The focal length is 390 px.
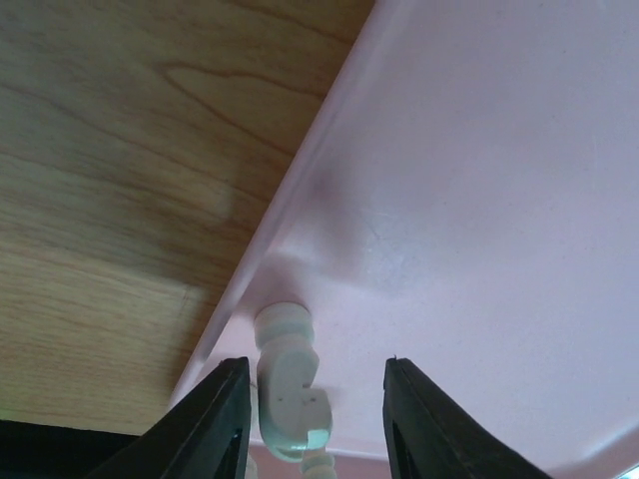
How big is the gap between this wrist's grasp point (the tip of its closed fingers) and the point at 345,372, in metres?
0.038

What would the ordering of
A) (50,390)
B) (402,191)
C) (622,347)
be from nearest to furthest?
(402,191) < (50,390) < (622,347)

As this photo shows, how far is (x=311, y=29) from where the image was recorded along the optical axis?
0.242 feet

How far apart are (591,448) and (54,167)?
0.838 feet

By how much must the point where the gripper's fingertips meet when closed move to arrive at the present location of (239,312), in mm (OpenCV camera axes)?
(-22, -15, 13)

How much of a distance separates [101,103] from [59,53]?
0.010m

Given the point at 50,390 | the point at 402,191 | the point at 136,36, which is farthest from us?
the point at 50,390

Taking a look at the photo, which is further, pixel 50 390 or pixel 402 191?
pixel 50 390

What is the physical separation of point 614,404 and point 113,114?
0.222 meters

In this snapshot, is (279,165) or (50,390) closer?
(279,165)

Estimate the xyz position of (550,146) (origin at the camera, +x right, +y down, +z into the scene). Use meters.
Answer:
(0.057, -0.023, 0.094)

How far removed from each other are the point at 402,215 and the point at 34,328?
10.2 cm

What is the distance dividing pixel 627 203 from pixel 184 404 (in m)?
0.124

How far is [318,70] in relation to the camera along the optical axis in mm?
78

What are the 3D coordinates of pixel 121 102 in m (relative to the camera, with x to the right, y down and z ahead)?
(-0.038, -0.027, 0.076)

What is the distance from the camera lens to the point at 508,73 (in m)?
0.083

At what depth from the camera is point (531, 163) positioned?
0.316 ft

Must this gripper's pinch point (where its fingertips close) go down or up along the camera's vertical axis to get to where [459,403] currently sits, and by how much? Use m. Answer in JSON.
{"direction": "down", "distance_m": 0.030}

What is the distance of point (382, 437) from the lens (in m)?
0.159

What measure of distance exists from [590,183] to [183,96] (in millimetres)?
103

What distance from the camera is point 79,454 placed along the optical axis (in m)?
0.141

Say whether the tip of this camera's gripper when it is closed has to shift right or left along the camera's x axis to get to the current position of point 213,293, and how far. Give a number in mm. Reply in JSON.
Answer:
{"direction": "left", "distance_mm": 29}

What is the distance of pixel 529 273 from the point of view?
118 millimetres

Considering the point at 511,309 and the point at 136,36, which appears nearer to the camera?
the point at 136,36

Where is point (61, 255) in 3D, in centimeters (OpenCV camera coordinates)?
(-6.1, 0.3, 9.2)

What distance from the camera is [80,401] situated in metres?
0.121

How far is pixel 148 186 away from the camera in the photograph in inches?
3.39
